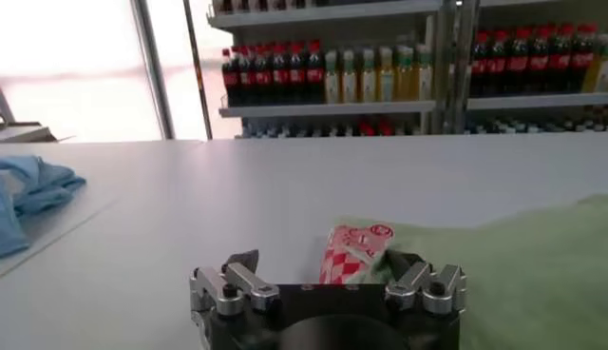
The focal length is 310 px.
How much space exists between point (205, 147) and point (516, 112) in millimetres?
1419

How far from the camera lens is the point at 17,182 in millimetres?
385

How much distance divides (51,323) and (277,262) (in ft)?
0.58

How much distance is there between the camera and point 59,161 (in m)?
0.58

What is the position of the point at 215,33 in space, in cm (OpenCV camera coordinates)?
(-49.9, -82.0, 175.1)

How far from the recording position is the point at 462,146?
0.51 metres

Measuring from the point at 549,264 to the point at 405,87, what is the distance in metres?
1.09

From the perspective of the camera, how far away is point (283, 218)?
348 millimetres

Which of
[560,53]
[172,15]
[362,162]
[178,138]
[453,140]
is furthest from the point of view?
[178,138]

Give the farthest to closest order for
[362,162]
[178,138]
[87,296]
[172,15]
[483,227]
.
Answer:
[178,138], [172,15], [362,162], [483,227], [87,296]

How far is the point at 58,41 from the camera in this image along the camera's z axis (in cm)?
197.0

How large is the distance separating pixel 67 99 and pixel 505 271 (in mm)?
2655

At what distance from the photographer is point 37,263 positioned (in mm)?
300

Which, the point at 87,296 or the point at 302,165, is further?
the point at 302,165

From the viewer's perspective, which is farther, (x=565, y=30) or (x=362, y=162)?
(x=565, y=30)

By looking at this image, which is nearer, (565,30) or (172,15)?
(565,30)

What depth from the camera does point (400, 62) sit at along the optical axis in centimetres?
120.8

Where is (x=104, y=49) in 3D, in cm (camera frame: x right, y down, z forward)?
(-125.5, -81.4, 194.6)

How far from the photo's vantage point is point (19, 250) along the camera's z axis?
32.2 cm

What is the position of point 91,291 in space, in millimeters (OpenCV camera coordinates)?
(-179, 93, 261)

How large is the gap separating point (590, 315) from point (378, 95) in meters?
1.14

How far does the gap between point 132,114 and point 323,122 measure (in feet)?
4.51

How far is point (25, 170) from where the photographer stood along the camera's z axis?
1.328 ft
